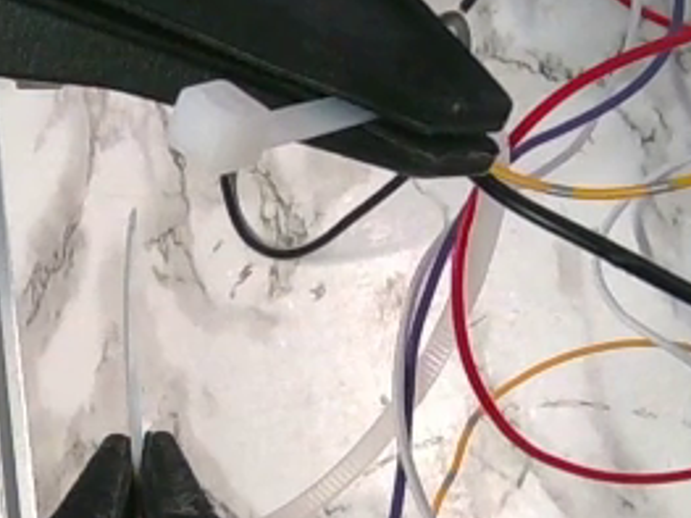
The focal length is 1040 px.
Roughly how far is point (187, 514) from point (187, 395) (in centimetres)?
18.9

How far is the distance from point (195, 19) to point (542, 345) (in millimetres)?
149

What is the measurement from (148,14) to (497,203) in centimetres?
15.5

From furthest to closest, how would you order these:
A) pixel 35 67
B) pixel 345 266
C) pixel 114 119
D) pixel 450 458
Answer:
pixel 114 119
pixel 345 266
pixel 450 458
pixel 35 67

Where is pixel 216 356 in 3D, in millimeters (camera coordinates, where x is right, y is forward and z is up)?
(-37, 292, -28)

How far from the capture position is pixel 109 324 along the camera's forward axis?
32.0 centimetres

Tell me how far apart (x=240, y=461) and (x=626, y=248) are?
0.11m

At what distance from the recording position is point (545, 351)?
24.1 centimetres

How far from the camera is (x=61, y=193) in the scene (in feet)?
1.15

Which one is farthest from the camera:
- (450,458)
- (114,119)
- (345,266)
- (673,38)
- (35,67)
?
(114,119)

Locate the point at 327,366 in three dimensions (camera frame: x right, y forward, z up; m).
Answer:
(-0.005, 0.271, -0.028)

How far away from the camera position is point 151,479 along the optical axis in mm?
123

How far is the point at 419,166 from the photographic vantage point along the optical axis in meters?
0.12

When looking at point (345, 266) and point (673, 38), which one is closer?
point (673, 38)

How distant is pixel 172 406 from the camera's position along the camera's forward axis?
0.30 m

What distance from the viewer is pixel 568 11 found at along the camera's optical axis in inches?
10.18

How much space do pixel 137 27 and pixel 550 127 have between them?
0.15 m

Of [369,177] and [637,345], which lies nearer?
[637,345]

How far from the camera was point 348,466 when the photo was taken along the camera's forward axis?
0.853ft

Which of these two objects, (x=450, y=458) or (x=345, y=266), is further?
(x=345, y=266)

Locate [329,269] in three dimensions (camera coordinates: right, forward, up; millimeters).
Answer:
(-5, 278, -3)

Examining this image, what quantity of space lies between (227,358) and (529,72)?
10.9 cm

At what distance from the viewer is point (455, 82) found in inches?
4.48
